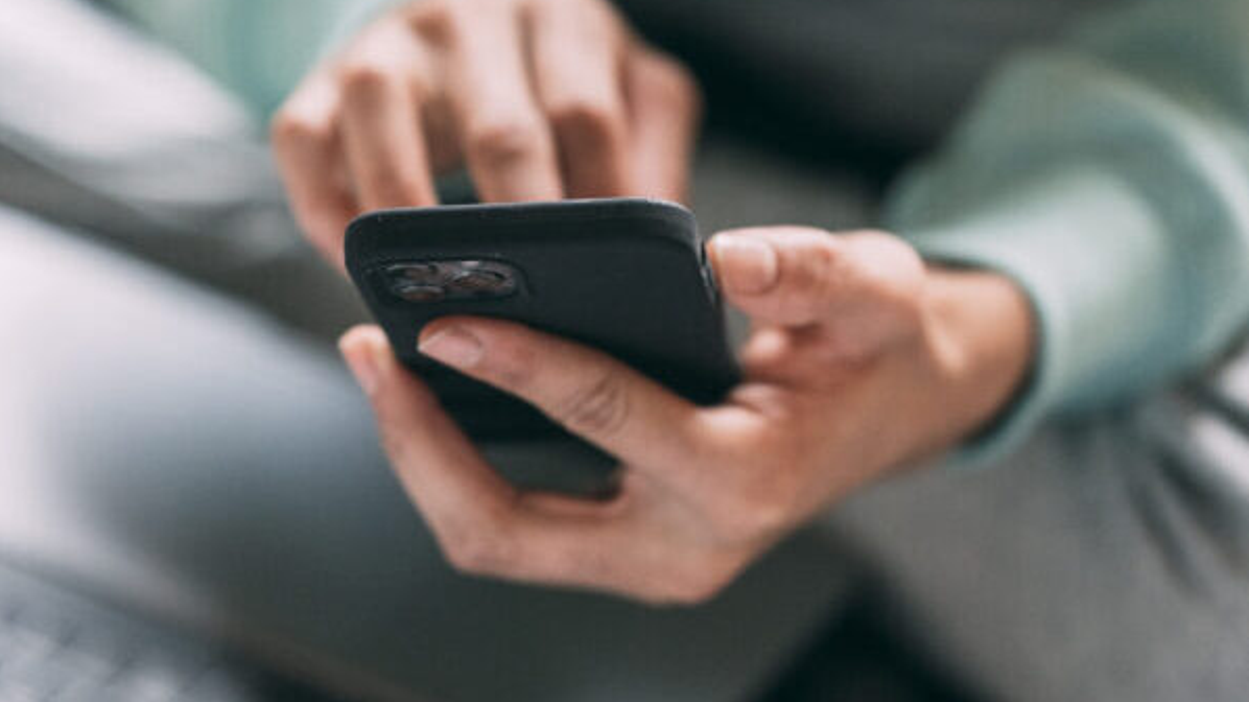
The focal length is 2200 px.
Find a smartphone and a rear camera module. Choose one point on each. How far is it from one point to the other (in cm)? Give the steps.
Smartphone: at (550, 291), depth ≈ 43.7 cm
Rear camera module: at (450, 281), depth ≈ 43.5 cm
Gap in the image plane ≈ 2.0 cm
Depth gap = 43.7 - 43.5 = 0.2 cm
Total distance = √(gap in the image plane² + depth gap²) = √(2.0² + 0.2²) = 2.0 cm
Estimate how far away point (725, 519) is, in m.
0.48
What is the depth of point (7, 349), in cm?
61.6
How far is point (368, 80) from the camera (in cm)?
50.3
